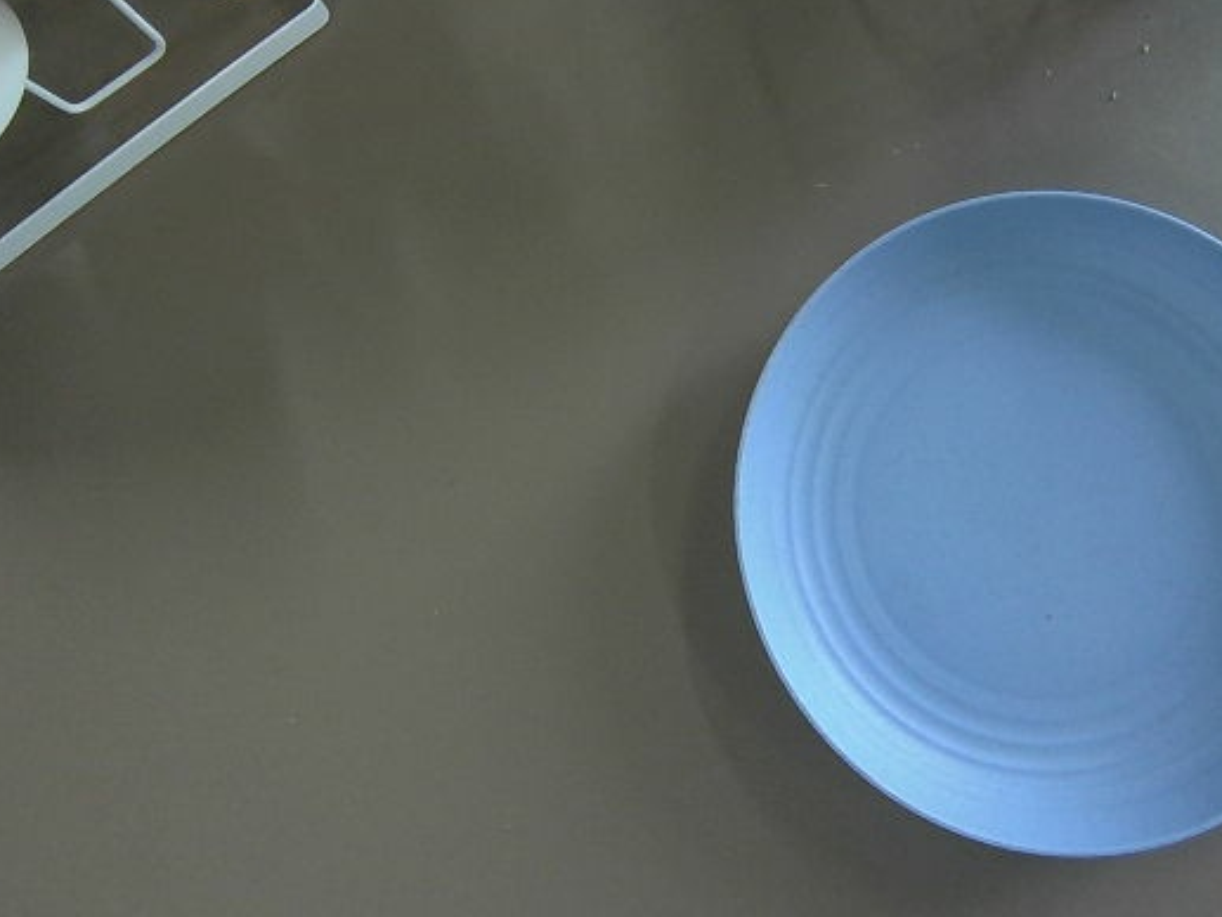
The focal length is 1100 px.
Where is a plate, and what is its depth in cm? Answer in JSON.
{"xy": [1062, 509], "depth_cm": 40.2}
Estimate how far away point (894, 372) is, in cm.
40.6
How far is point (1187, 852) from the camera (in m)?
0.39
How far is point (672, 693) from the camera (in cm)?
39.3
